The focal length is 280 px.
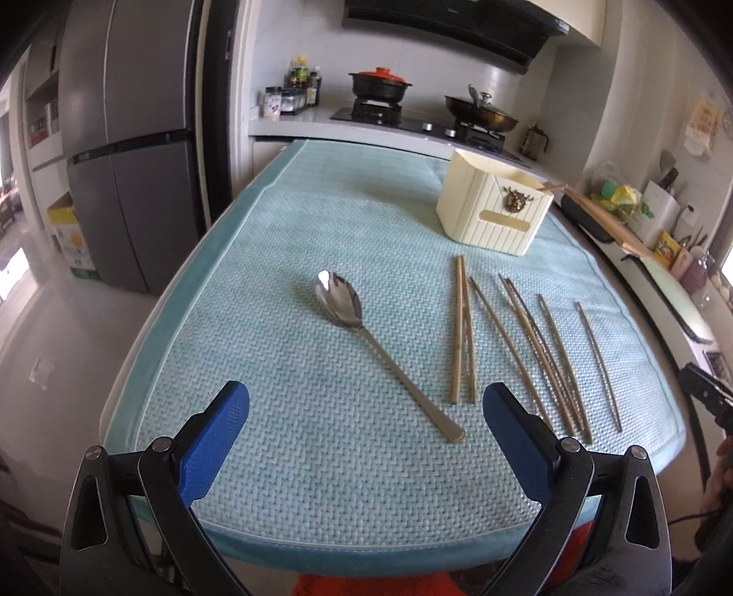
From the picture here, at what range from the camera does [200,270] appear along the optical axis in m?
0.295

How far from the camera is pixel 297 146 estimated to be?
0.689 m

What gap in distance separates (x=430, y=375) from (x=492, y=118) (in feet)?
3.412

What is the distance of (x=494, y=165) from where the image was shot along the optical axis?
436mm

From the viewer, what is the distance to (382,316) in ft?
0.952

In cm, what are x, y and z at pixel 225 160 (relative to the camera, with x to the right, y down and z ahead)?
(-43.1, -44.4, 72.4)

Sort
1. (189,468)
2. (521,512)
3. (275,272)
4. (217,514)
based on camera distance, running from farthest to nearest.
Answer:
(275,272), (521,512), (217,514), (189,468)

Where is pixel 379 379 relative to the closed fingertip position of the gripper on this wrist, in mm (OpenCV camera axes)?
(13, 30, 105)

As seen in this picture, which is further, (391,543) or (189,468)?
(391,543)

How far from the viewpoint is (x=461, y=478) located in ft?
0.580

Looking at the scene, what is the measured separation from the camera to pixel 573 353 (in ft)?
0.958

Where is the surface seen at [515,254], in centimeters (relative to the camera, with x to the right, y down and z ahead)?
(25.9, -8.5, 43.2)

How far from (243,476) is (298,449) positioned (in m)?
0.047

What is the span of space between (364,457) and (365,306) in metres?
0.156

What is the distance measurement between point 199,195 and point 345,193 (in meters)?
0.646

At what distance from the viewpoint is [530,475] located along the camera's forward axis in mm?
64

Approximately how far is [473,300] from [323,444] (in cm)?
24.6

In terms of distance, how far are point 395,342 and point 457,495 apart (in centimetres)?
15.2

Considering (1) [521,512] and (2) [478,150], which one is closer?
(1) [521,512]

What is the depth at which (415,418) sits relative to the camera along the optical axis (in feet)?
0.698

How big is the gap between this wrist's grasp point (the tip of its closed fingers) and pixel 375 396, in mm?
102

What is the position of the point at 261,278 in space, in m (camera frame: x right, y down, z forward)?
(-0.116, -0.029, 0.304)

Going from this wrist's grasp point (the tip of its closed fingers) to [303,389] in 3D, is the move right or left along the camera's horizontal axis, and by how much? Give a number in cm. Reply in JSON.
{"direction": "left", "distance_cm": 4.8}

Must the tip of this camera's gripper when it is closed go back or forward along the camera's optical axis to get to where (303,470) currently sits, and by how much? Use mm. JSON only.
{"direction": "forward", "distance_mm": 39}

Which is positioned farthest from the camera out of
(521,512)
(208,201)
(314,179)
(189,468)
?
(208,201)

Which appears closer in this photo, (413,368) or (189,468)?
(189,468)

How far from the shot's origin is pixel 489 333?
296mm
